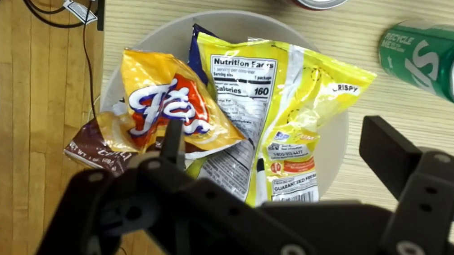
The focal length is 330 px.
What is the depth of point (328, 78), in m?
0.230
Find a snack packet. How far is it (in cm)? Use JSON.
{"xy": [281, 87], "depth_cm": 22.6}
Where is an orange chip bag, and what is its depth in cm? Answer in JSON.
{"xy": [166, 93], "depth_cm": 21.1}
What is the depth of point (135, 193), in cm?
11.2
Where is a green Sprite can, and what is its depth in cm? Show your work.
Location: (439, 55)
Endpoints: (435, 94), (444, 25)
Size in the image = √((444 − 435)² + (94 − 25)²) = 70 px
True size ≈ 5.5 cm
Depth = focal length × true size ÷ size in the image = 330 × 5.5 ÷ 70 = 25.9 cm
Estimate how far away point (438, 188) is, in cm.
9.3
